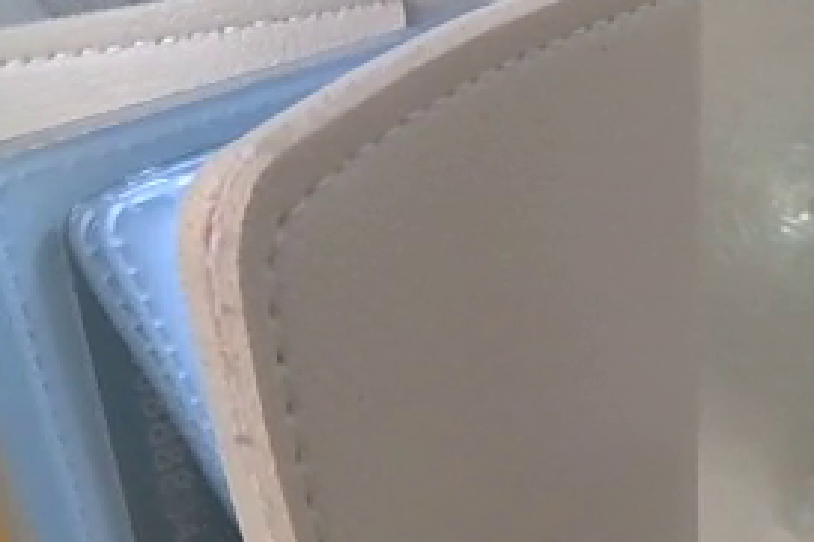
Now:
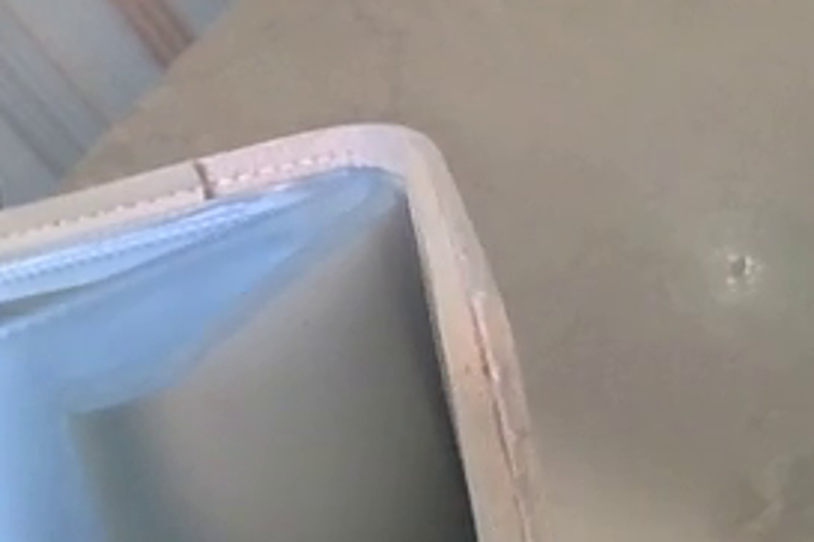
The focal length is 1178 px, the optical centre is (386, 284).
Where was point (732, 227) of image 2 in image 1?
[811, 160]
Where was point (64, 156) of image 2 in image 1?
hidden
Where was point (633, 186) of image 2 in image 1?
[706, 111]
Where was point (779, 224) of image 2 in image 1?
out of view
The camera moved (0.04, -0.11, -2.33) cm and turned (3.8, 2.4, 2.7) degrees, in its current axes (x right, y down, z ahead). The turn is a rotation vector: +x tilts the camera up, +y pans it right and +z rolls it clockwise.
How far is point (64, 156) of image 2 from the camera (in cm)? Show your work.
Match in image 1: hidden, so can't triangulate
Depth ≈ 78.5 cm
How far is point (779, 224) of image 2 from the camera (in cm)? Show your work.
Match in image 1: out of view, so can't triangulate
Depth ≈ 45.0 cm
